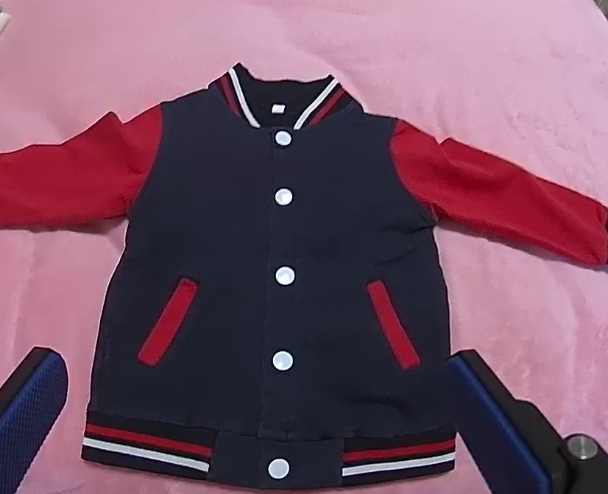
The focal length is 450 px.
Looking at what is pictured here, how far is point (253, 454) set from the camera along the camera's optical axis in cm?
38.6

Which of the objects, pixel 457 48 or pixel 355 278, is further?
pixel 457 48

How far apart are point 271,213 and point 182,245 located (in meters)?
0.103

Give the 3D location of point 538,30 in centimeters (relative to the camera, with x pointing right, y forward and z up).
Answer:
(49.0, 75.7, 43.0)

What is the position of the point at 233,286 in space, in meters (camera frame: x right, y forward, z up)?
(-0.070, 0.448, -0.039)

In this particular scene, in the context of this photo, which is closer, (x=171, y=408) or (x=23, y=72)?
(x=171, y=408)

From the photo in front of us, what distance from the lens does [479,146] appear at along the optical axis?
594mm

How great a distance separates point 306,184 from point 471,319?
0.803ft

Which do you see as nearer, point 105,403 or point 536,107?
point 105,403

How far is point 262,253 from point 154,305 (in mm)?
123

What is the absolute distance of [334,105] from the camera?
1.890 ft

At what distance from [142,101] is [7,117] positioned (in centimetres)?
21.5

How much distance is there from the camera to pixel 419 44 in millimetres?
682

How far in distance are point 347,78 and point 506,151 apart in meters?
0.254

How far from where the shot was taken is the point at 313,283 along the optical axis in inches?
18.08

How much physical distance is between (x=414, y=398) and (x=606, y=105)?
26.55 inches

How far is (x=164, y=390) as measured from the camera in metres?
0.395

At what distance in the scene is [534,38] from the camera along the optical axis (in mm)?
740

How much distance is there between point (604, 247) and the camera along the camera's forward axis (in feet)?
1.733

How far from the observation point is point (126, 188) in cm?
48.2

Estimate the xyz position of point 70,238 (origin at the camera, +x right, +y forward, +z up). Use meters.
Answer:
(-0.264, 0.465, 0.007)
